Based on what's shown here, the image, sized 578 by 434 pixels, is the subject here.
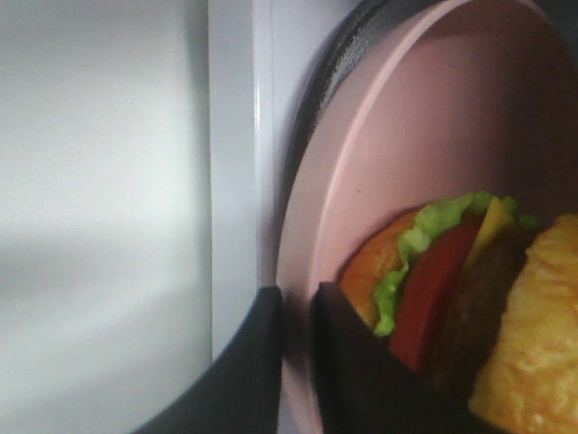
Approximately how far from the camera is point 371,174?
0.171m

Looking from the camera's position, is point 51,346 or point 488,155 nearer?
point 51,346

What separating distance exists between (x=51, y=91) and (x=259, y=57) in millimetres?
68

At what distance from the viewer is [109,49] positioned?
0.160 metres

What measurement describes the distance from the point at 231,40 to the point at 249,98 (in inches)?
0.90

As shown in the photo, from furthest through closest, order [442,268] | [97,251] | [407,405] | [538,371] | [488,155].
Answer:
[488,155], [97,251], [442,268], [538,371], [407,405]

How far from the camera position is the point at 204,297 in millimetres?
188

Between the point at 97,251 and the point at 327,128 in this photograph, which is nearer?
the point at 327,128

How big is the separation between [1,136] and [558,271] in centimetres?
16.2

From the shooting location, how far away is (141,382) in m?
0.171

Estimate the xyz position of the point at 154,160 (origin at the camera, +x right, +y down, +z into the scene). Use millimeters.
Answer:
(-51, -15, 172)

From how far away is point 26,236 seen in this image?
14.4 centimetres

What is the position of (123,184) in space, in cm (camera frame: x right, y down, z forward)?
(-6.0, -0.5, 16.4)

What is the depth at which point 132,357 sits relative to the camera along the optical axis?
0.168 m

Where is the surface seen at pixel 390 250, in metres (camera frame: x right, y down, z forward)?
(0.034, 0.017, 0.150)

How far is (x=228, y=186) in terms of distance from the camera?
149 mm

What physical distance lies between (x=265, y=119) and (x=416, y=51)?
0.230 ft

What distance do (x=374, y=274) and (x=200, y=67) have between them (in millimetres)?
108

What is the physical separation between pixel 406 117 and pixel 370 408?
0.136 meters

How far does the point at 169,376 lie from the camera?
179 millimetres

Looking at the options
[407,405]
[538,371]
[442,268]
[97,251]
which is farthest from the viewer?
[97,251]

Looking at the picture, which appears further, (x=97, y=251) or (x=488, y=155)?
(x=488, y=155)

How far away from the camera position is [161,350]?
0.578ft
